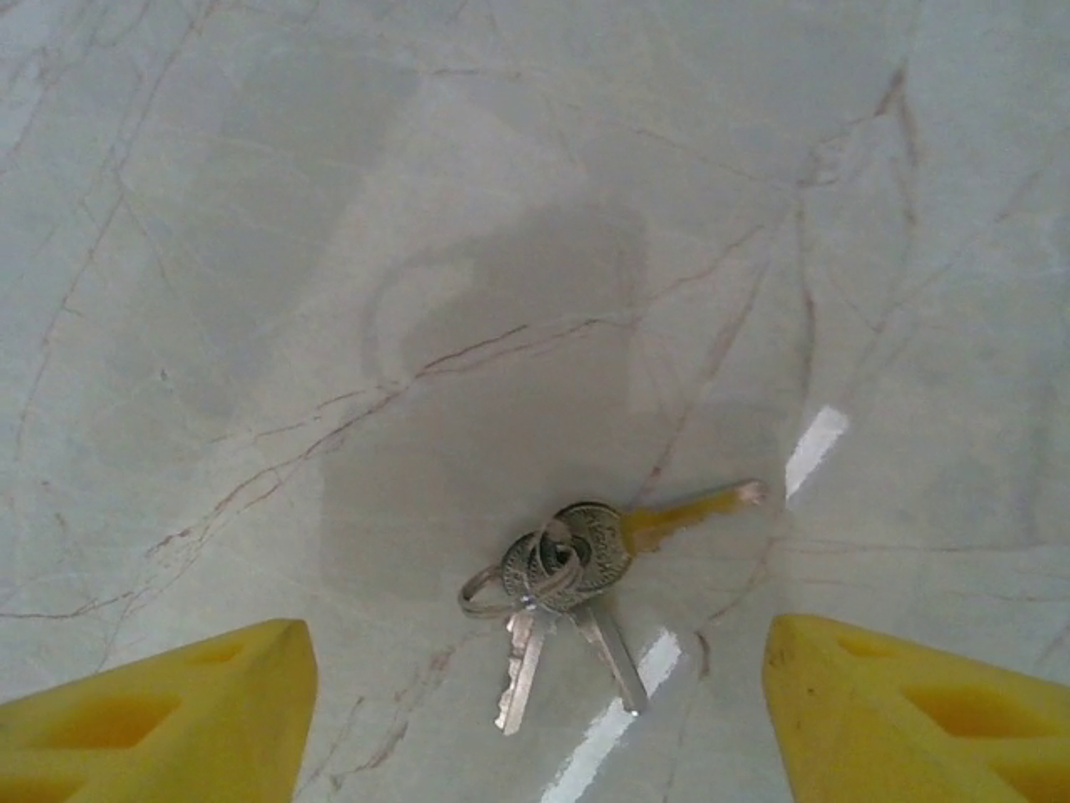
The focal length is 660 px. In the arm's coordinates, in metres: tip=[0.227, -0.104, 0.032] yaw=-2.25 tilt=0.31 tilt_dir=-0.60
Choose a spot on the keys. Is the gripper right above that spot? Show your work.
Keys: at (559, 569)
Spot straight below the gripper: (540, 589)
Error right in the image ≈ 0.004 m
Error up in the image ≈ 0.005 m
Image right, in the arm's axes = (cos(yaw), sin(yaw)) = (cos(-2.25), sin(-2.25)) = (-0.628, -0.778)
Image up, in the arm's axes = (-sin(yaw), cos(yaw)) = (0.778, -0.628)
Move = error right · image right + error up · image up = 0.004 · (-0.628, -0.778) + 0.005 · (0.778, -0.628) = (0.001, -0.006) m
Goal = tip + move = (0.227, -0.104) + (0.001, -0.006) = (0.228, -0.110) m
Length of the move = √(0.001² + (-0.006)²) = 0.006 m
Lined up (within 0.02 m)? 0.006 < 0.02, so yes
